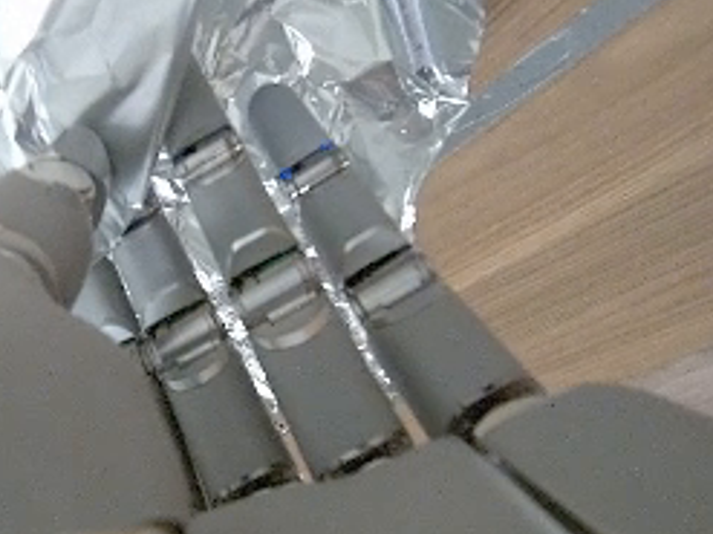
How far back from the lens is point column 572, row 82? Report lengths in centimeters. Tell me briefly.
The estimated depth of point column 572, row 82 from the camera is 31.4 centimeters.
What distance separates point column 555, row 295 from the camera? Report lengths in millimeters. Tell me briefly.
Seen from the camera, point column 555, row 295 lies at a depth of 432 millimeters.
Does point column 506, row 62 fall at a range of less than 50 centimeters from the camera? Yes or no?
Yes.
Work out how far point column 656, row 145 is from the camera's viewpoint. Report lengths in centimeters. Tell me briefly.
The camera sees point column 656, row 145 at a depth of 35.0 centimeters.
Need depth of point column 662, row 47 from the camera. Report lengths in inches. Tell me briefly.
Along the camera's viewing axis, point column 662, row 47 is 12.2 inches out.
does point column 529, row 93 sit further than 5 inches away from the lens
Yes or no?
Yes.
